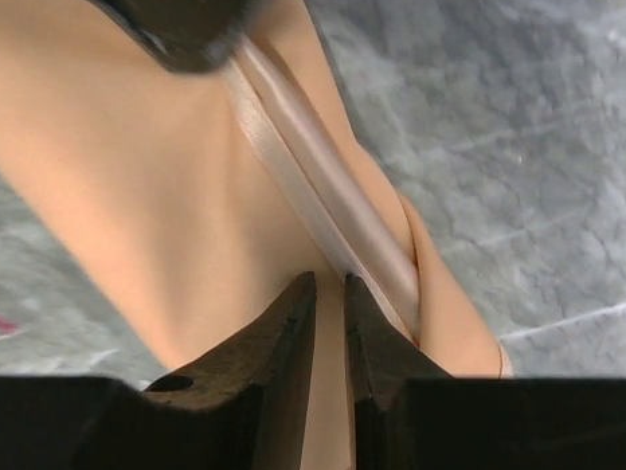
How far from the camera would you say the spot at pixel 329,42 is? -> 14.1 cm
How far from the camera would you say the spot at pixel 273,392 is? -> 7.9 cm
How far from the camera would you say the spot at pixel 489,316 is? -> 18.3 cm
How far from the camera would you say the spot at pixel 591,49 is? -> 15.2 cm
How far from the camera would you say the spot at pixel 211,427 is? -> 4.8 cm
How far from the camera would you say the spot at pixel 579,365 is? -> 19.9 cm
